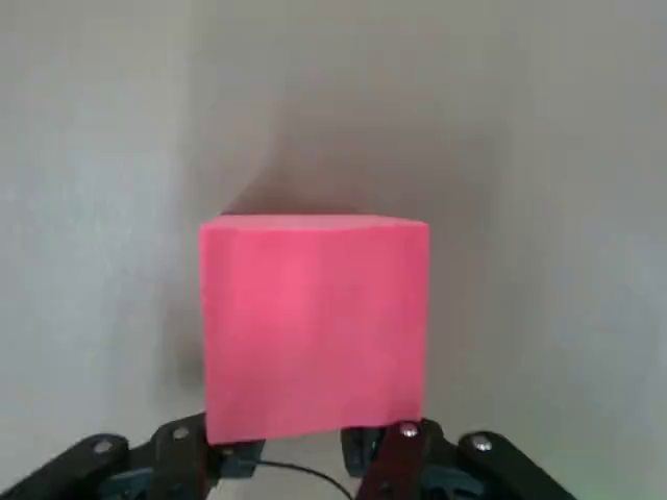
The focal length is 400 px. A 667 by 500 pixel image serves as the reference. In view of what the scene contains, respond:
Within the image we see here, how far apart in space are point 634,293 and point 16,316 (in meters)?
0.271

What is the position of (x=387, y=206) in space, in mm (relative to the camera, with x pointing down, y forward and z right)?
(-20, 167, 21)

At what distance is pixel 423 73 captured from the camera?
165 mm

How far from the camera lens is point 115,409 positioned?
0.157 metres

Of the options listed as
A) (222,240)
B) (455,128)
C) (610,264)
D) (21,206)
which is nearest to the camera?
(222,240)

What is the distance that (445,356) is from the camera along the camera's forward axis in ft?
0.601

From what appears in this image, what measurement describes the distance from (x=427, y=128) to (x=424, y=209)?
34 millimetres

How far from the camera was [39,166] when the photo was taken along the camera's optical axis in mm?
141

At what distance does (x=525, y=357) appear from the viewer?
19.2cm

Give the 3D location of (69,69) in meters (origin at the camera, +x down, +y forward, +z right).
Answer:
(-0.064, 0.138, -0.093)

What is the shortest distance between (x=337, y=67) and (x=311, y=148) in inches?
1.32

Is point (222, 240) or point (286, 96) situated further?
point (286, 96)

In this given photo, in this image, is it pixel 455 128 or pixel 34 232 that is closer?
pixel 34 232

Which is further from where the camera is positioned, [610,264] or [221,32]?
[610,264]

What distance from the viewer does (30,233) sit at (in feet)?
0.469

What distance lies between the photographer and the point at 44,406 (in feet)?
0.497

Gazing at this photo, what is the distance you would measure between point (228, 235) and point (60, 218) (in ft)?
0.294

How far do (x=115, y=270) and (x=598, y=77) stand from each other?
0.220 meters

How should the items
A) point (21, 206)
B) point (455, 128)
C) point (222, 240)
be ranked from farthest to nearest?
point (455, 128)
point (21, 206)
point (222, 240)

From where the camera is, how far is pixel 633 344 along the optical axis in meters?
0.204

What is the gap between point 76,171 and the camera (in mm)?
144

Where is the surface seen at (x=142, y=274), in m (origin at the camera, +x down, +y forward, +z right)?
(0.008, 0.153, -0.074)

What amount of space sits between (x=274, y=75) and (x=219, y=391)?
11.5cm
